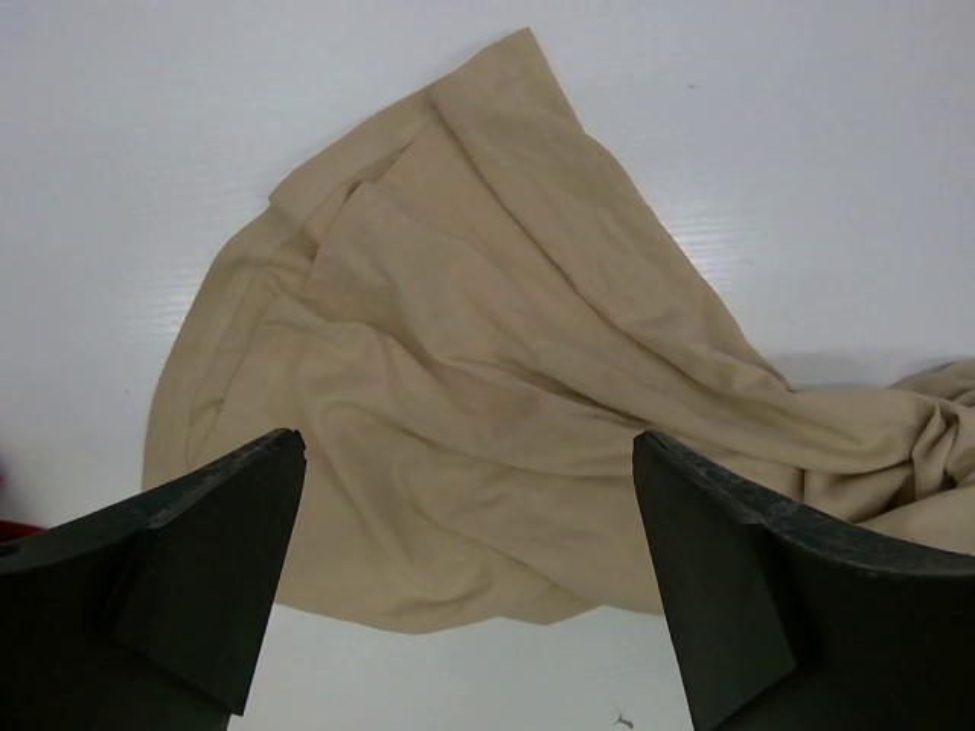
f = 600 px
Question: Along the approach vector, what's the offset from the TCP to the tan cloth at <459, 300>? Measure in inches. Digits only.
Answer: 5.9

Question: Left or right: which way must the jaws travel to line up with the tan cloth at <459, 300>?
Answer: left

